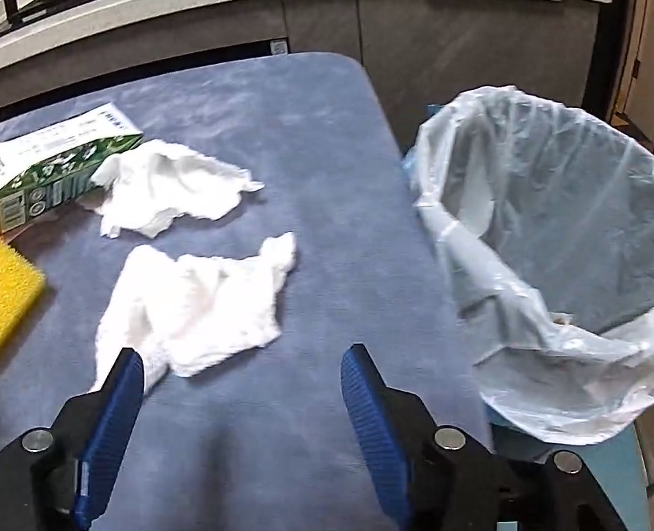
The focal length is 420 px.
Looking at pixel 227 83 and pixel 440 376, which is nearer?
pixel 440 376

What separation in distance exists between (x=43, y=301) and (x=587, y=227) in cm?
45.6

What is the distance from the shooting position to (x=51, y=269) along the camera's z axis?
0.238 meters

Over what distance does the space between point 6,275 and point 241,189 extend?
0.153m

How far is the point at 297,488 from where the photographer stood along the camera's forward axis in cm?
15.5

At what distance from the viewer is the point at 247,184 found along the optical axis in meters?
0.255

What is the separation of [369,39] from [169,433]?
66.2 centimetres

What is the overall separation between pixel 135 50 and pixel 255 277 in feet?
1.917

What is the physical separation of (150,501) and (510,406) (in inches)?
7.77

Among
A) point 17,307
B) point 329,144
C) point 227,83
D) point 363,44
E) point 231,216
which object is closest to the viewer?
point 17,307

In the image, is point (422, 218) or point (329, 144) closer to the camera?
point (422, 218)

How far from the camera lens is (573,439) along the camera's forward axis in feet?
0.710

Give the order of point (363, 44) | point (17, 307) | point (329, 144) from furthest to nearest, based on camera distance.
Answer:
point (363, 44), point (329, 144), point (17, 307)

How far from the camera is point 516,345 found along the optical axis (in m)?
0.209

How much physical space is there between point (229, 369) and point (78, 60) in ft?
2.158

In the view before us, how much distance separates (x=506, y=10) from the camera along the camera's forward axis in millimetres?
604

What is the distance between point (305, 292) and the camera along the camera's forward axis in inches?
8.64

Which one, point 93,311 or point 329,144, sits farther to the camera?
point 329,144

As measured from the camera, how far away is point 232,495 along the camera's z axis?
6.01 inches

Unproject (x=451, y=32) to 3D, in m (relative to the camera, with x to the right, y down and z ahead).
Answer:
(0.232, -0.390, 0.634)

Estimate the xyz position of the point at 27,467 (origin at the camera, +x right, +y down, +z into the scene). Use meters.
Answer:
(-0.053, 0.039, 0.058)

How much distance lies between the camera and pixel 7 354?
196mm

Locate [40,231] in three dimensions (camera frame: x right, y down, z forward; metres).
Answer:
(-0.211, -0.024, 0.264)
